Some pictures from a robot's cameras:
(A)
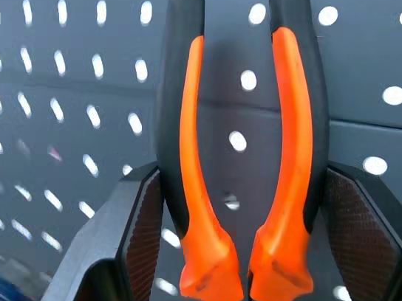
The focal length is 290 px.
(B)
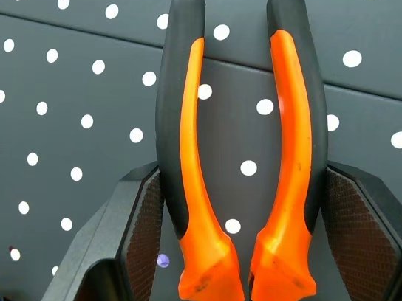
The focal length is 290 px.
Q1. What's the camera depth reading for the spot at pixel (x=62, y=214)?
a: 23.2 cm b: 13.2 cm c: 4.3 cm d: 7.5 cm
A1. b

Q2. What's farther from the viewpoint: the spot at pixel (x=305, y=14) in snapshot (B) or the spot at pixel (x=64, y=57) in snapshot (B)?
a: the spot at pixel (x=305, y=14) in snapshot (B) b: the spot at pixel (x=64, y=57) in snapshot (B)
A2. b

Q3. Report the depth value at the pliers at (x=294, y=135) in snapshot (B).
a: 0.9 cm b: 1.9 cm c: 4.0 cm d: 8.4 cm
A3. d

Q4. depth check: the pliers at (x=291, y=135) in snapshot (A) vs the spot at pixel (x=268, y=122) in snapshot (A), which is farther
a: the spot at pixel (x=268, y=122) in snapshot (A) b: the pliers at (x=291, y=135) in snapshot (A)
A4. a

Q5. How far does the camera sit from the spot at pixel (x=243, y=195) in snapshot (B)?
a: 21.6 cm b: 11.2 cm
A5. b

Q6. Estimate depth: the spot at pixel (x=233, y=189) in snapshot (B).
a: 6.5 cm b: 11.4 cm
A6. b

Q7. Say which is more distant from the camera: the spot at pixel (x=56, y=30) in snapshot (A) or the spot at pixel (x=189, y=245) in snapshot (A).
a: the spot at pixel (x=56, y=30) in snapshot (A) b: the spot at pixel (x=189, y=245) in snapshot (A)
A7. a

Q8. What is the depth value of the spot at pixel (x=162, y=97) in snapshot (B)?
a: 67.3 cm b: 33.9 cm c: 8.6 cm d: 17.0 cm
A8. c

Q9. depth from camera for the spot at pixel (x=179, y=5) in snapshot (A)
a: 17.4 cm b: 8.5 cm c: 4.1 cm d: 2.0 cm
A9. b

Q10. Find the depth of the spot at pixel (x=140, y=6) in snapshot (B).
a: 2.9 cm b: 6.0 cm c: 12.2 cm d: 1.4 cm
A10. c

